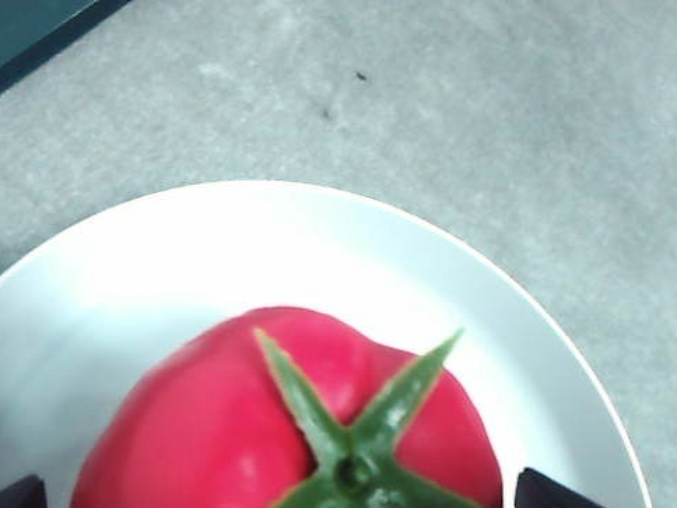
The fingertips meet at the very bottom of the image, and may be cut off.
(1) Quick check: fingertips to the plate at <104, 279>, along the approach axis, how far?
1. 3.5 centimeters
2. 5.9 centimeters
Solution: 2.
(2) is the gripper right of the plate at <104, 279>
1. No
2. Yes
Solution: 2.
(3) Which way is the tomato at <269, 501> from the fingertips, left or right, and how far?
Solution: 0.3 centimeters left
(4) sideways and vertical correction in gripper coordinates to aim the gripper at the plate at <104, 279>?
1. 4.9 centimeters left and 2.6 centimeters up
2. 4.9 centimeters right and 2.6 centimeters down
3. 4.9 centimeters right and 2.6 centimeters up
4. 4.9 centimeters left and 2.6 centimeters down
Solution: 1.
